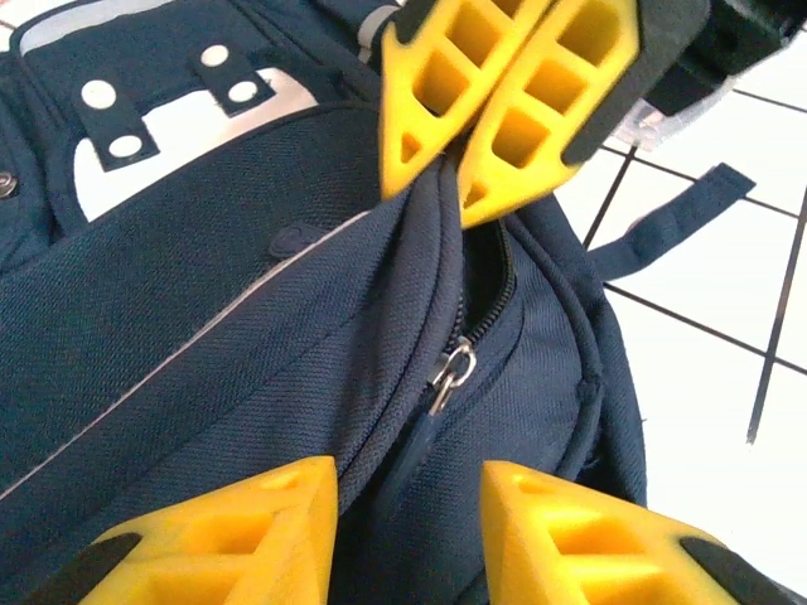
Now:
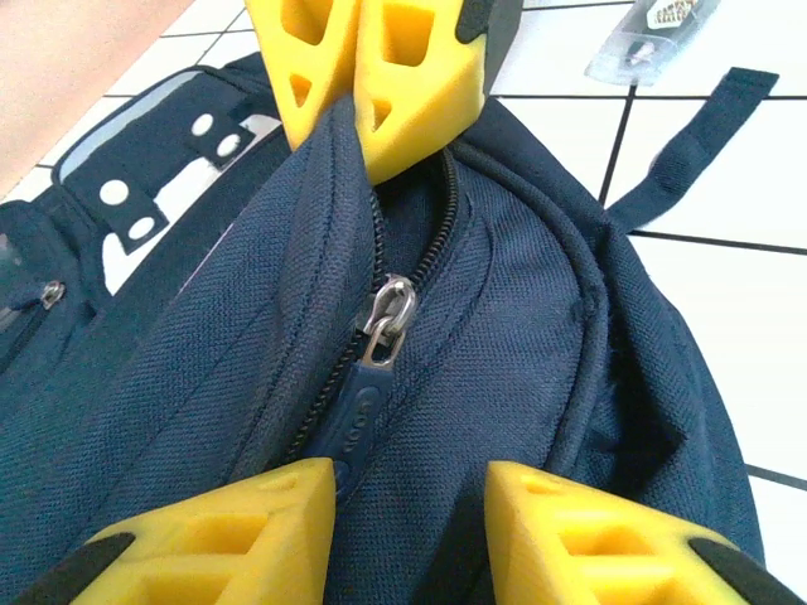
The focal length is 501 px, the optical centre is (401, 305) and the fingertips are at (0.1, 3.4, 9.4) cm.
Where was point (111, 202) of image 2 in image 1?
[93, 104]
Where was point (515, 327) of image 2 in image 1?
[529, 390]
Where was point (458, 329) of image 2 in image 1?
[486, 384]
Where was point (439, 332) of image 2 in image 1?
[471, 383]
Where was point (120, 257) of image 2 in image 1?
[95, 171]
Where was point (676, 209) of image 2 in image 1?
[641, 274]
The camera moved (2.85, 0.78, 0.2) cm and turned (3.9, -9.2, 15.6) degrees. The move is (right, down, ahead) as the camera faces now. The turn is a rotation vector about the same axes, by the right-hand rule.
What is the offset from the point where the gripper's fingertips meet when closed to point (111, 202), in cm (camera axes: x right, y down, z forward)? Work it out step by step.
In image 1: (93, 104)
Lens distortion: small
Without the rotation = (93, 104) rotated by (-3.9, 9.2, -15.6) degrees = (166, 227)
Shift in x = 166 - 111 = 55 px
Pixels from centre = 166 - 401 = -235 px
Depth = (focal length * move right - pixels from centre * move ahead) / shift = (501 * 2.85 - (-235) * 0.2) / 55 = (1427.85 - (-47)) / 55 = 1474.85 / 55 = 26.8 cm
Right of the camera = (x - centre x) * depth / focal length = (111 - 401) * 26.8 / 501 = -15.5 cm
Down from the camera = (y - centre y) * depth / focal length = (202 - 305) * 26.8 / 501 = -5.5 cm
Offset = (right, down, depth) - fingertips = (-15.5, -5.5, 26.8) - (0.1, 3.4, 9.4) = (-15.6, -8.9, 17.4) cm
If I closed now, would that point be between the fingertips? no
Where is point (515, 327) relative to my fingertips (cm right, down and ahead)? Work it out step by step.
In image 1: (529, 390)
Lens distortion: small
Without the rotation = (529, 390) rotated by (-3.9, 9.2, -15.6) degrees = (645, 379)
Shift in x = 645 - 515 = 130 px
Pixels from centre = 645 - 401 = 244 px
Depth = (focal length * move right - pixels from centre * move ahead) / shift = (501 * 2.85 - 244 * 0.2) / 130 = (1427.85 - 48.8) / 130 = 1379.05 / 130 = 10.6 cm
Right of the camera = (x - centre x) * depth / focal length = (515 - 401) * 10.6 / 501 = 2.4 cm
Down from the camera = (y - centre y) * depth / focal length = (327 - 305) * 10.6 / 501 = 0.5 cm
Offset = (right, down, depth) - fingertips = (2.4, 0.5, 10.6) - (0.1, 3.4, 9.4) = (2.3, -2.9, 1.2) cm
If I closed now, would that point be between the fingertips? no
